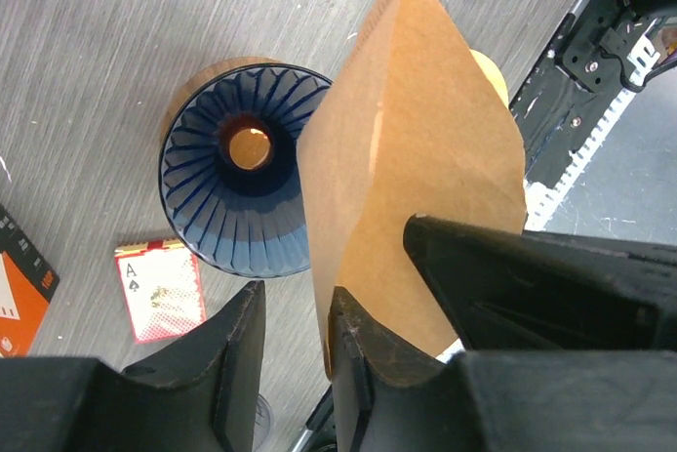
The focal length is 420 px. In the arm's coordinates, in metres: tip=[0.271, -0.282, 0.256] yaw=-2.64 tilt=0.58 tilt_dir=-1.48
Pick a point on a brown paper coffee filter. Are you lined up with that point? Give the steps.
Brown paper coffee filter: pixel (412, 142)
Spot straight below the gripper: (258, 221)
Gap right in the image ≈ 0.038 m
Gap up in the image ≈ 0.050 m
Image right, in the arm's axes = (cos(yaw), sin(yaw)) = (cos(-2.64), sin(-2.64)) = (-0.877, -0.481)
Image up, in the arm's axes = (-sin(yaw), cos(yaw)) = (0.481, -0.877)
Move = gap right × image right + gap up × image up = 0.038 × (-0.877, -0.481) + 0.050 × (0.481, -0.877) = (-0.009, -0.062) m
Target = tip + move = (0.271, -0.282) + (-0.009, -0.062) = (0.262, -0.344) m
Length of the move = √((-0.009)² + (-0.062)²) = 0.063 m
Lined up (within 0.02 m)? 0.063 ≥ 0.02, so no
